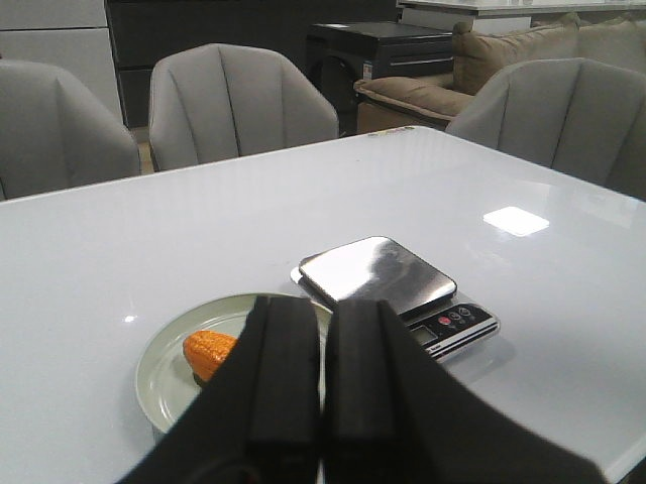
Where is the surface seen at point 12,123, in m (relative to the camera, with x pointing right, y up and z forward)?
(-0.628, 0.194, 1.006)

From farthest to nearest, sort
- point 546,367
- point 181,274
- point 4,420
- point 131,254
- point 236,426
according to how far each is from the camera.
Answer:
1. point 131,254
2. point 181,274
3. point 546,367
4. point 4,420
5. point 236,426

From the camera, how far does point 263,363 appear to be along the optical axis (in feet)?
0.291

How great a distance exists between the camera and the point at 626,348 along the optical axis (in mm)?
511

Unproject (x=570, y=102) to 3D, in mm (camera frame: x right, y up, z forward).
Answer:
(577, 274, 1166)

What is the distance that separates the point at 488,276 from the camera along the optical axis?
62.4 centimetres

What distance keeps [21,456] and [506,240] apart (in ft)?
1.994

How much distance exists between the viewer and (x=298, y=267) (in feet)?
1.852

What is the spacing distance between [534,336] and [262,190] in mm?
489

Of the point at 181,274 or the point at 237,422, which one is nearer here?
the point at 237,422

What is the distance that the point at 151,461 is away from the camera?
0.215 feet

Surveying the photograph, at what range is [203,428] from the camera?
7.2 centimetres

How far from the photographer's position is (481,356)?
1.628ft

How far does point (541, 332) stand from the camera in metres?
0.531

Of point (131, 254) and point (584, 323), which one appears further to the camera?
point (131, 254)

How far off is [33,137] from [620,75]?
124.1cm

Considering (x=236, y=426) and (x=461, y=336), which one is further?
(x=461, y=336)

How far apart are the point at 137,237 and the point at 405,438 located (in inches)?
26.67

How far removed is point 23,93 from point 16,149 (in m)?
0.115

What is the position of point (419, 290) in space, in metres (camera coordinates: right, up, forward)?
(0.102, -0.076, 0.527)

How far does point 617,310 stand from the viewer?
567mm

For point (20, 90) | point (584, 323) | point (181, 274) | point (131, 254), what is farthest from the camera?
point (20, 90)

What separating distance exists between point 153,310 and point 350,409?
20.11 inches
